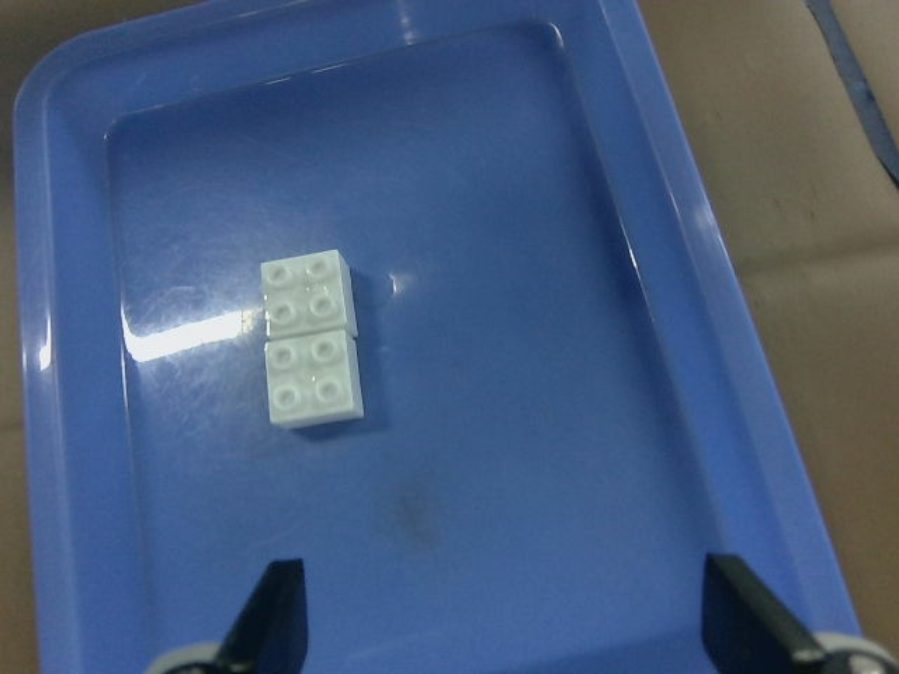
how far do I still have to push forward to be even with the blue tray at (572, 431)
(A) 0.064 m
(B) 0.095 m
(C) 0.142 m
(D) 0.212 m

B

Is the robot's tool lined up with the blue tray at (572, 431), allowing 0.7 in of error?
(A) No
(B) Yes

A

